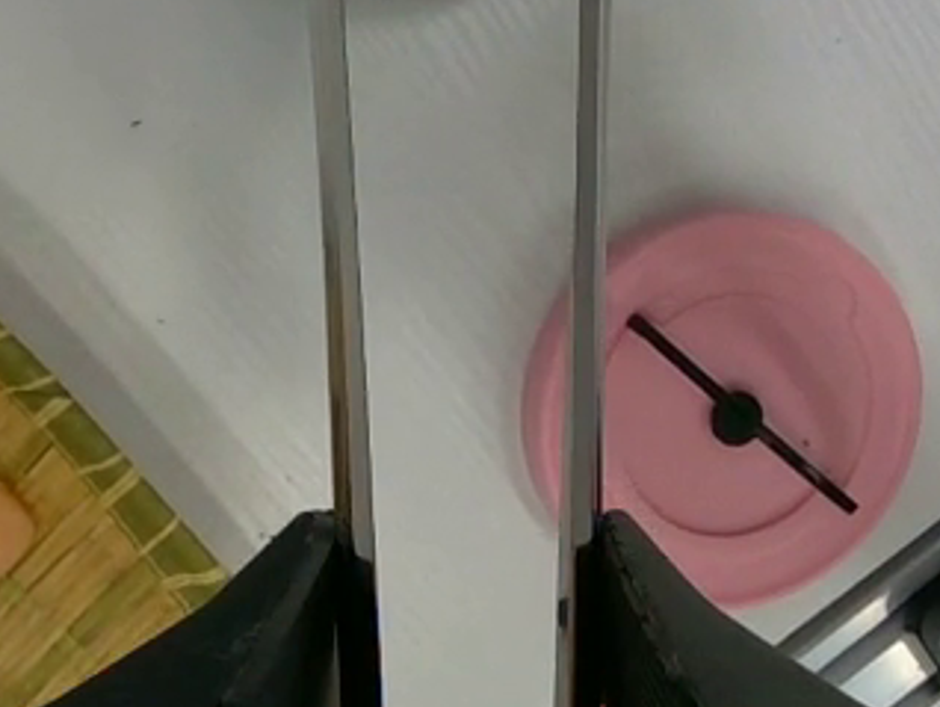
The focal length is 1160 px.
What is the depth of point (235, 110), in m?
0.317
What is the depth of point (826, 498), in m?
0.357
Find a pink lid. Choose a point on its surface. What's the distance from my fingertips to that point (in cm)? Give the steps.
Where the fingertips would meet: pixel (462, 541), depth ~ 14.9 cm
Pink lid: pixel (767, 300), depth ~ 34.2 cm
Forward = object depth - fingertip depth = 34.2 - 14.9 = 19.3 cm
Right of the fingertips ~ 9.1 cm
Down from the fingertips ~ -4.6 cm
Distance = sqrt(forward**2 + right**2 + down**2) = sqrt(19.3**2 + 9.1**2 + (-4.6)**2) = 21.8 cm
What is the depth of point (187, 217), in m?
0.320
